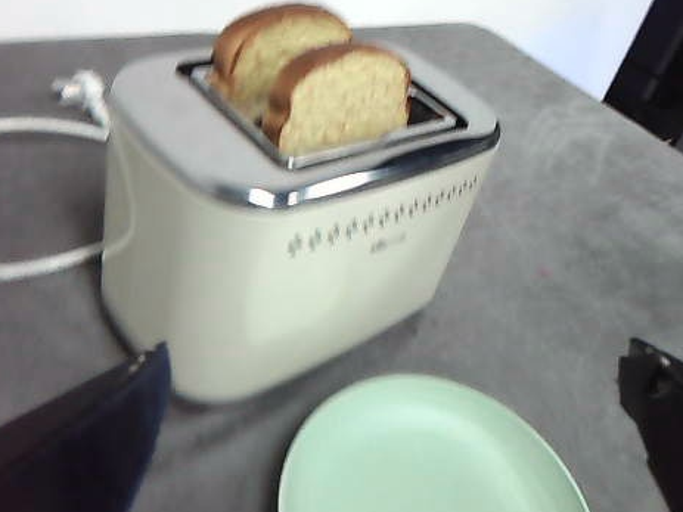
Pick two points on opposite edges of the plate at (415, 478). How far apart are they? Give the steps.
Real size: about 18.9 cm
Opposite edges: (281, 478), (571, 478)
Size in pixels = 571 - 281 = 290 px
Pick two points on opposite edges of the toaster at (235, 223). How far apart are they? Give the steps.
Real size: about 24.4 cm
Opposite edges: (106, 228), (467, 216)
Size in pixels = sqrt((467 - 106)^2 + (228 - 216)^2) = 361 px
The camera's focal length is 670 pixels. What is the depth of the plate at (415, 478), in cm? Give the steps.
Depth = focal length * real size / size in pixels = 670 * 18.9 / 290 = 43.7 cm
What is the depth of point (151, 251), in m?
0.382
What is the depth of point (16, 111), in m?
0.631
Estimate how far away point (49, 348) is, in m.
0.441
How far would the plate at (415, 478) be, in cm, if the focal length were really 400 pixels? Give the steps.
Depth = focal length * real size / size in pixels = 400 * 18.9 / 290 = 26.1 cm
